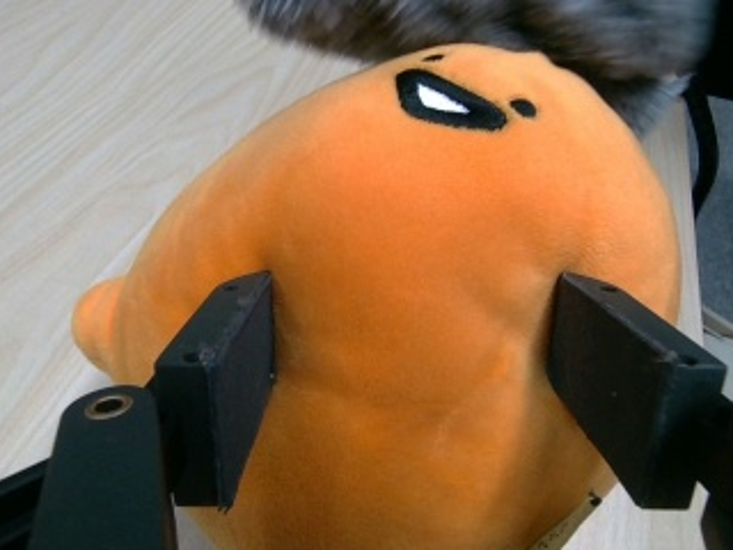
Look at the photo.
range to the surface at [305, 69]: 11.5 inches
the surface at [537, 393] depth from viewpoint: 3.5 inches
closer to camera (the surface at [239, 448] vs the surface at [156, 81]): the surface at [239, 448]
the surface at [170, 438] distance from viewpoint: 2.5 inches
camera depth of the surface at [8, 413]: 6.3 inches
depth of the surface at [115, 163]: 9.2 inches
